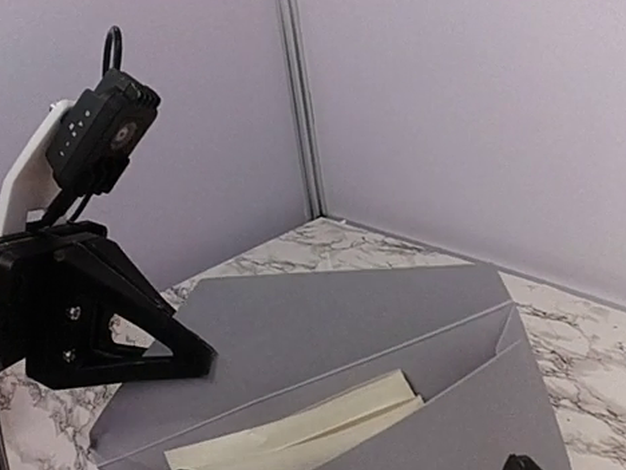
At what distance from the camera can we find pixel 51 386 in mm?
182

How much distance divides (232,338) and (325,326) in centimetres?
4.1

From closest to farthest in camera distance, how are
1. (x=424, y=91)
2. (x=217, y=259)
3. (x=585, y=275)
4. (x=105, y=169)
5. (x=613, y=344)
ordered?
(x=105, y=169) < (x=613, y=344) < (x=585, y=275) < (x=424, y=91) < (x=217, y=259)

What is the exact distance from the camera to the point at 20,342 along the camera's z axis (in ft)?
0.571

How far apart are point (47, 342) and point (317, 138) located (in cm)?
82.5

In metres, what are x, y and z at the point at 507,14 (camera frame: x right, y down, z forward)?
(0.263, -0.308, 0.548)

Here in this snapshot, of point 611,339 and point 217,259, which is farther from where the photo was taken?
point 217,259

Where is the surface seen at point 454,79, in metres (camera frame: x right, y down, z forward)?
(0.213, -0.239, 0.657)

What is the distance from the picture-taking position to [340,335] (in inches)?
7.25

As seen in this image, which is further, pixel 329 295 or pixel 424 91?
pixel 424 91

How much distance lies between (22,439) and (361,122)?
29.61 inches

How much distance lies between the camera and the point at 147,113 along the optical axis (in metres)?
0.195

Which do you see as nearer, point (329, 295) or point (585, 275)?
point (329, 295)

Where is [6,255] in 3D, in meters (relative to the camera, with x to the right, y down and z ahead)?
(-0.121, 0.006, 0.154)

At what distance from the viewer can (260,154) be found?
0.918 meters

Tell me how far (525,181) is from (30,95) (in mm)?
762

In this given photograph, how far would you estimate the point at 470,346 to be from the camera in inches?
6.92

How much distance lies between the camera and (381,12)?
713mm

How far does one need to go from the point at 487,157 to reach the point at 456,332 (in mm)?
548

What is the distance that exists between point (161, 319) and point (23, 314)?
0.062m

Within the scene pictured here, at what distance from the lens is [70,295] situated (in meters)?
0.179

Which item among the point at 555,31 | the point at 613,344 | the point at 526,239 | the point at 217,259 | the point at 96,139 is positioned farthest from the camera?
the point at 217,259

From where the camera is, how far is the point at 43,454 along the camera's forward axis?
433 millimetres
